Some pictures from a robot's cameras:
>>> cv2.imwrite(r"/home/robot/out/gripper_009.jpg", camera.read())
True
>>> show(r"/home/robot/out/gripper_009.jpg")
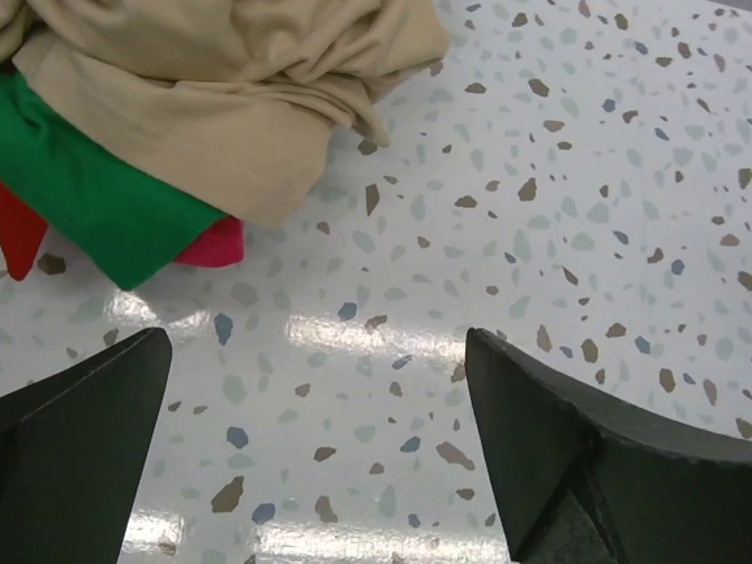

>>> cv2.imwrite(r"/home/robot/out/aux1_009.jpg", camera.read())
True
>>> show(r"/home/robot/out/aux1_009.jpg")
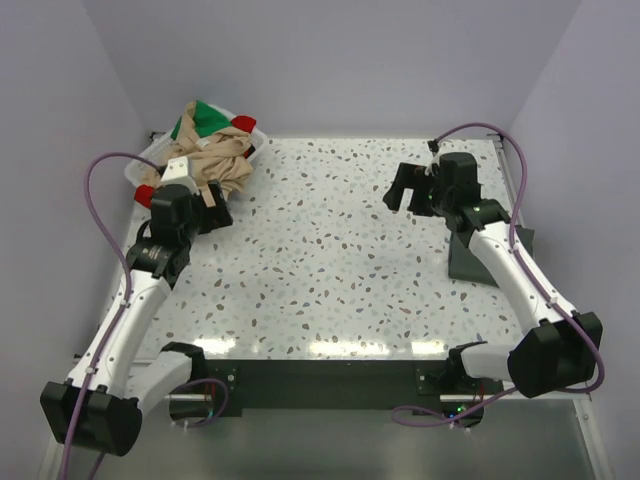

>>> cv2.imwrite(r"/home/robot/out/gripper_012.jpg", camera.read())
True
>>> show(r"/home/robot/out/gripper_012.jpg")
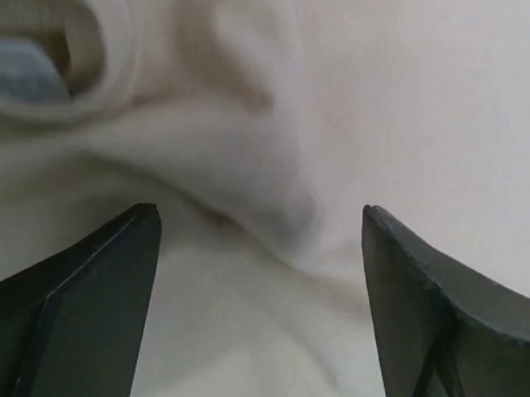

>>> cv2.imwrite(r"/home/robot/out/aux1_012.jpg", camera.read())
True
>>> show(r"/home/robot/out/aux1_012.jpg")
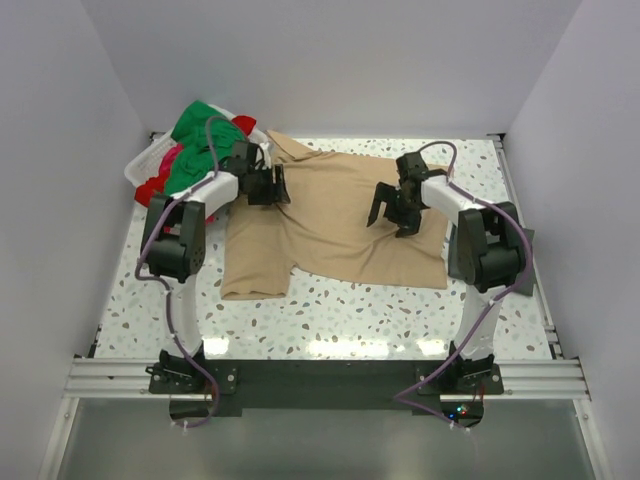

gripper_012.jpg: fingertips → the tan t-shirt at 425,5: 0.096 metres
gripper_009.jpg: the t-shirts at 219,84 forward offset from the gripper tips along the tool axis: 0.149 metres
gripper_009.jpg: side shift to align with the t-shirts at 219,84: left by 0.052 metres
